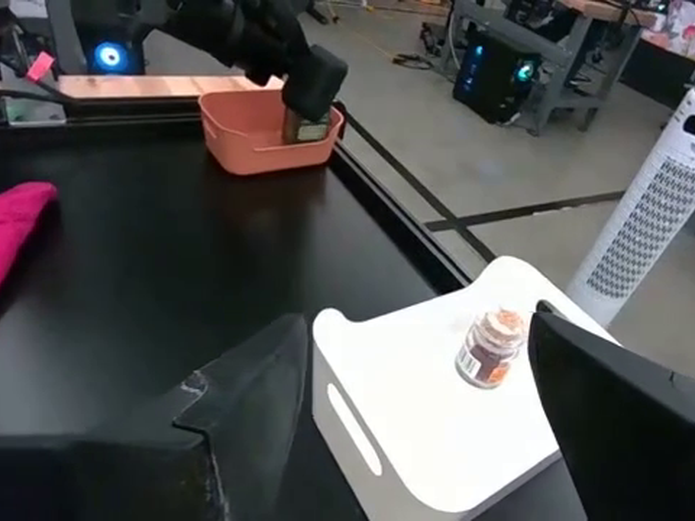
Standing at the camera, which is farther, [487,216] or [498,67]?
[498,67]

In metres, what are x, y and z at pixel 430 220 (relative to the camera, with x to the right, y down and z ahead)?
(0.379, -0.180, 2.106)

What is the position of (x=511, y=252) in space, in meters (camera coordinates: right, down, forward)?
(0.723, -0.035, 2.015)

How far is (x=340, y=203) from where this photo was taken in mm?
542

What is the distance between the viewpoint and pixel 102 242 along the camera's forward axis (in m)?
0.43

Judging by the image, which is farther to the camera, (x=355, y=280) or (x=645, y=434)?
(x=355, y=280)

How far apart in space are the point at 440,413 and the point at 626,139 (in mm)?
3867

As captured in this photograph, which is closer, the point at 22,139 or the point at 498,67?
the point at 22,139

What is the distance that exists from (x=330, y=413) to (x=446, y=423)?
0.10 m

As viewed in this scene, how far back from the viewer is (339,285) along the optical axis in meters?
0.44

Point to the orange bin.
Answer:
(259, 145)

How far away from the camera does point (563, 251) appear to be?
2096 millimetres

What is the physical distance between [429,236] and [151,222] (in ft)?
0.90

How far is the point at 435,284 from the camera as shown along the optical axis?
1.508 ft

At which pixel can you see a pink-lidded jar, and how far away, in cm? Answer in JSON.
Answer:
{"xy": [491, 348], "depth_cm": 34.1}

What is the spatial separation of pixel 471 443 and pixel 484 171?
8.094ft

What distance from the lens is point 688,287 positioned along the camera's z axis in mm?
2061

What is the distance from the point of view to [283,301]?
41.1 centimetres

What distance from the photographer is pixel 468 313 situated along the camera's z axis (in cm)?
36.7
